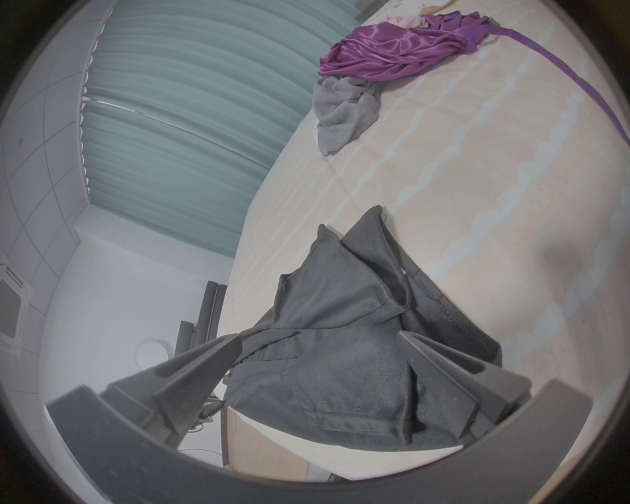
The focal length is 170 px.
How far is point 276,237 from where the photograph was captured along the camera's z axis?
440mm

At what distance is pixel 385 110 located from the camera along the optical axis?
0.23 meters

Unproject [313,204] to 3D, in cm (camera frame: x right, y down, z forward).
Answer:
(-0.2, -9.0, 32.1)

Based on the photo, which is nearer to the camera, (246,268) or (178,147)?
(246,268)

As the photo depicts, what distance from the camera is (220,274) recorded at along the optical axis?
7.685 feet

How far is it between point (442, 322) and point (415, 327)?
1.9 centimetres

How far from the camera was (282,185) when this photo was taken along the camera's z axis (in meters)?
0.61

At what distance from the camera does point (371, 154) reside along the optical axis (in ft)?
0.73

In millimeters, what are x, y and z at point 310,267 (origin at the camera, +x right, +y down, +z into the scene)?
(-5, 23, 245)

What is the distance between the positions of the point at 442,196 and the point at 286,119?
158.1 cm

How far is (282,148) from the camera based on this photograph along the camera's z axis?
1415 millimetres

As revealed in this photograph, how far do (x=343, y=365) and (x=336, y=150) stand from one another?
14.20 inches

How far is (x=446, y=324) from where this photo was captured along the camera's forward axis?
0.295 feet

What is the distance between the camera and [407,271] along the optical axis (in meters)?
0.13

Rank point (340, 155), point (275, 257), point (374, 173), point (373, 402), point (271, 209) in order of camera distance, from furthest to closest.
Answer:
point (271, 209), point (275, 257), point (340, 155), point (374, 173), point (373, 402)

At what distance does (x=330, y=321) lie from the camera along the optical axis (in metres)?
0.17

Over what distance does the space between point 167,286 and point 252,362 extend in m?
2.44

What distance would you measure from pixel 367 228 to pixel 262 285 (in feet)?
1.05

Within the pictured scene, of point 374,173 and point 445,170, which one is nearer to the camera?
point 445,170

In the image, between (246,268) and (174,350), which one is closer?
(246,268)

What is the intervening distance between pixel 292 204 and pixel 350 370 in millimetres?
385

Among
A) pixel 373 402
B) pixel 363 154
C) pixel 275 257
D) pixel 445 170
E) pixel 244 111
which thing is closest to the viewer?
pixel 373 402

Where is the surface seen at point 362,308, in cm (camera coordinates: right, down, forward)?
(4.0, 4.8, 13.6)
